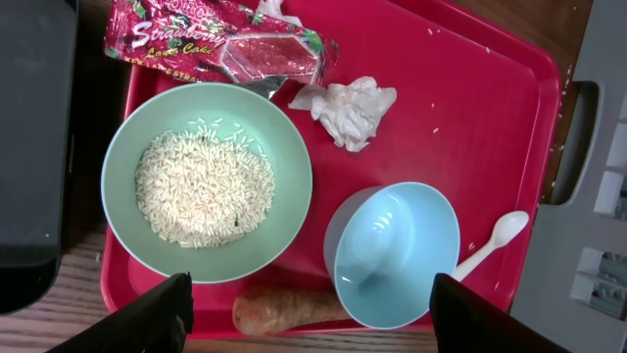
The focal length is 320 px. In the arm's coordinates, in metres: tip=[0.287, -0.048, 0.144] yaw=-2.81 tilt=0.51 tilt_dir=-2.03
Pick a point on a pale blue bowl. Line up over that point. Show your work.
Pale blue bowl: at (393, 230)
Spot straight below the gripper: (239, 205)
Error right in the image ≈ 0.143 m
Error up in the image ≈ -0.036 m
Image right, in the arm's axes = (cos(yaw), sin(yaw)) = (cos(-2.81), sin(-2.81)) = (-0.946, -0.326)
Image up, in the arm's axes = (-sin(yaw), cos(yaw)) = (0.326, -0.946)
Move = error right × image right + error up × image up = 0.143 × (-0.946, -0.326) + (-0.036) × (0.326, -0.946) = (-0.147, -0.013) m
Goal = tip + move = (0.287, -0.048) + (-0.147, -0.013) = (0.140, -0.061) m
Distance to move = √((-0.147)² + (-0.013)²) = 0.148 m
Lined up already (within 0.02 m)? 0.148 ≥ 0.02, so no
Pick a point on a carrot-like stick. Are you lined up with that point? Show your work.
Carrot-like stick: at (272, 309)
Spot straight below the gripper: (239, 205)
Error right in the image ≈ 0.020 m
Error up in the image ≈ -0.073 m
Image right, in the arm's axes = (cos(yaw), sin(yaw)) = (cos(-2.81), sin(-2.81)) = (-0.946, -0.326)
Image up, in the arm's axes = (-sin(yaw), cos(yaw)) = (0.326, -0.946)
Move = error right × image right + error up × image up = 0.020 × (-0.946, -0.326) + (-0.073) × (0.326, -0.946) = (-0.043, 0.063) m
Goal = tip + move = (0.287, -0.048) + (-0.043, 0.063) = (0.244, 0.015) m
Distance to move = √((-0.043)² + 0.063²) = 0.076 m
Lined up (within 0.02 m)? 0.076 ≥ 0.02, so no
